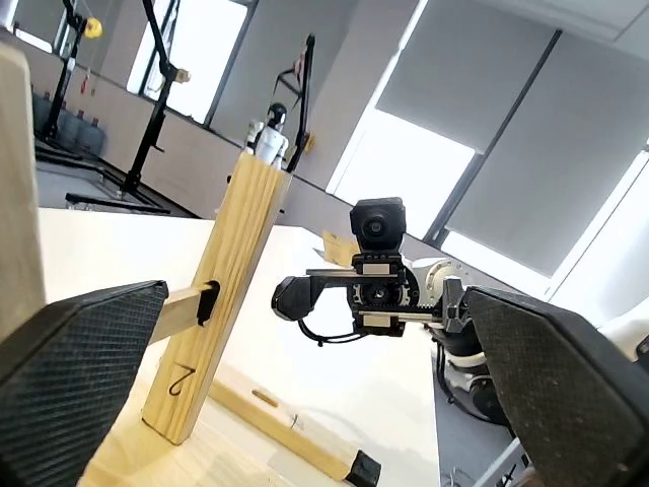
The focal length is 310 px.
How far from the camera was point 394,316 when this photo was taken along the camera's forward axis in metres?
0.228

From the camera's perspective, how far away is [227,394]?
309 mm

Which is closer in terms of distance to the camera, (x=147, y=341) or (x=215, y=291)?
(x=147, y=341)

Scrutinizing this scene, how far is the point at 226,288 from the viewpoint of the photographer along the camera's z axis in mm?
222

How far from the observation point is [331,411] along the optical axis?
1.265 ft

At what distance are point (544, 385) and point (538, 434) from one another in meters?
0.011

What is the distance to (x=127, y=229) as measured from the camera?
57.9 cm

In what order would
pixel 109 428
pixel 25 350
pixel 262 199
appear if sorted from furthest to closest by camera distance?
pixel 262 199 → pixel 109 428 → pixel 25 350

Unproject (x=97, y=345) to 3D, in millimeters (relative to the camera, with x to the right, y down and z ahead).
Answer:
(-49, 17, 67)

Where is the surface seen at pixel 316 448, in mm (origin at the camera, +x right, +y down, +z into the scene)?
(-7, 172, 292)

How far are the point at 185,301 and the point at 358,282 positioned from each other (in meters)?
0.120

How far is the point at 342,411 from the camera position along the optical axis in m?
0.396

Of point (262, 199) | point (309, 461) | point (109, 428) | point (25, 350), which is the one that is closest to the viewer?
point (25, 350)

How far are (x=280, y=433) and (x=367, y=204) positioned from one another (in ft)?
0.760

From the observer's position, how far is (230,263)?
22.0cm

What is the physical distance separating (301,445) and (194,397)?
0.396 feet

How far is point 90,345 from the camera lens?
0.212ft

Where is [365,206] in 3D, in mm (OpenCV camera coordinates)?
(29, -43, 219)

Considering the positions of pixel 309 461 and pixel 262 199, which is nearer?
pixel 262 199

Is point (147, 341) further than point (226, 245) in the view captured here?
No

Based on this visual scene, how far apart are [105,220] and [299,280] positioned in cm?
53.3

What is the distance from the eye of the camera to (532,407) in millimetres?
65

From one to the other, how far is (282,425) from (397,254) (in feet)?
0.657
